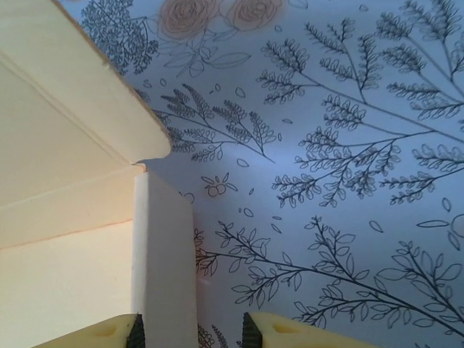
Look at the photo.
Does the direction the gripper faces take it within 1 in of the paper box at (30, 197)? Yes or no?
No
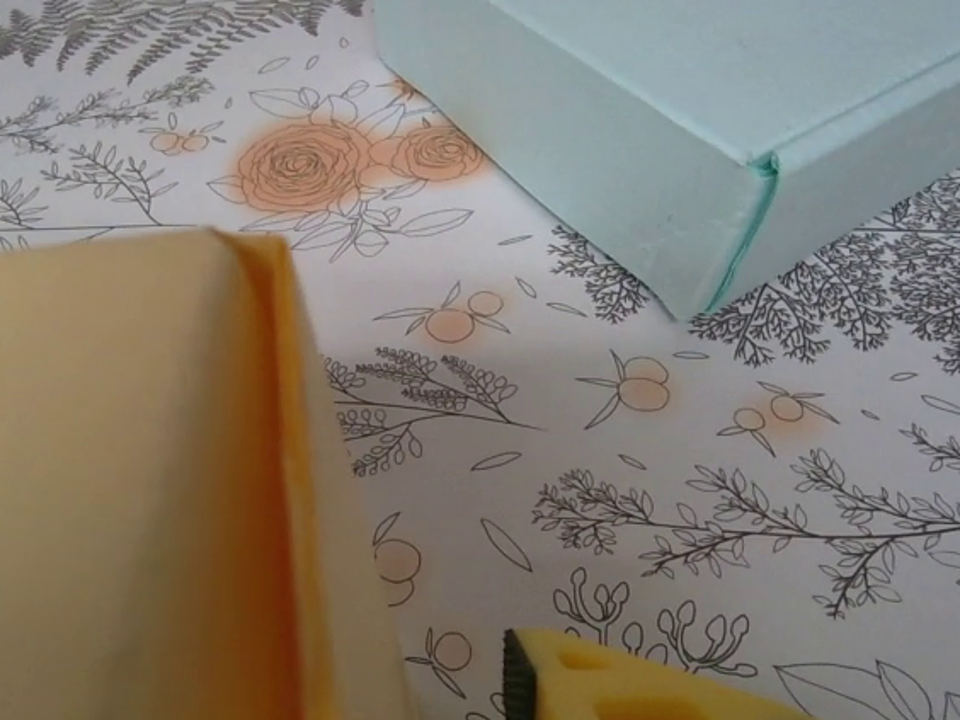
Does the direction the gripper faces take it within 2 in of the teal box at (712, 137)? Yes or no?
No
